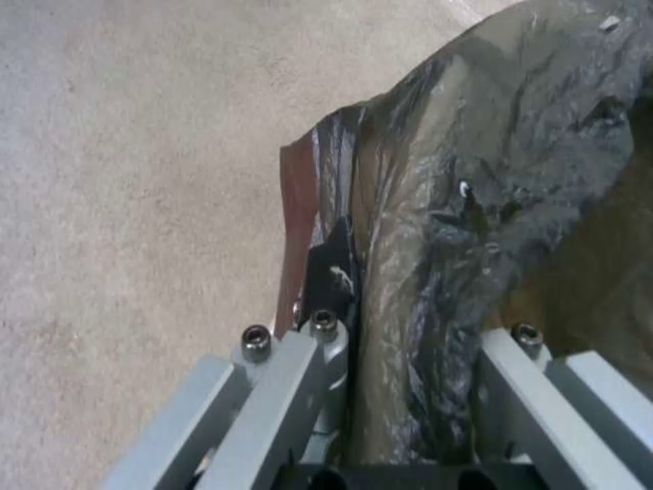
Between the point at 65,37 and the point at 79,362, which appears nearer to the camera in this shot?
the point at 79,362

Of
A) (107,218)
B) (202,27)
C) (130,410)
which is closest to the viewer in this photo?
(130,410)

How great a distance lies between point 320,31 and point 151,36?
0.213 metres

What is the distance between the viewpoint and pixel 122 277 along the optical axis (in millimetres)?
320

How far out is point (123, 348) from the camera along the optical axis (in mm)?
303

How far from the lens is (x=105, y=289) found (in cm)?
31.3

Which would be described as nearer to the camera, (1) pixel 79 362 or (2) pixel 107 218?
(1) pixel 79 362

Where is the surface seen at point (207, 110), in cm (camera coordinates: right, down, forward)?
(-14.0, -12.0, 39.1)

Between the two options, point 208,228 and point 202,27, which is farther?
point 202,27

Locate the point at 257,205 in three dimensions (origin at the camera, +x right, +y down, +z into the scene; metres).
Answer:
(-0.077, -0.035, 0.375)

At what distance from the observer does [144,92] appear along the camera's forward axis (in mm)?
378

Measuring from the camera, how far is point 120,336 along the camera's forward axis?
0.305 metres

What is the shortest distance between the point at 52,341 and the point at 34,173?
5.12 inches

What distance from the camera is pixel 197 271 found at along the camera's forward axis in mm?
340

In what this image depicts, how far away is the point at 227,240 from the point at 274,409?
300 mm

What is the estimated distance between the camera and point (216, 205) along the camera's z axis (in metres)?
0.363

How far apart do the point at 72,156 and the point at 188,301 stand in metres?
0.165

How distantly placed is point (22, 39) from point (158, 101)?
0.145 metres

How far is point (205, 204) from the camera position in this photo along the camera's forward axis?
0.361 meters

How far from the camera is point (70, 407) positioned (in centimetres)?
28.0

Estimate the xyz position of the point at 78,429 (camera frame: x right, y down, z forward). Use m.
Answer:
(-0.207, 0.114, 0.277)

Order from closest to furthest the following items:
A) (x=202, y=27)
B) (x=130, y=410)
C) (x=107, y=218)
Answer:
(x=130, y=410)
(x=107, y=218)
(x=202, y=27)

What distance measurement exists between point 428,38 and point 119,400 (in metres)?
0.520
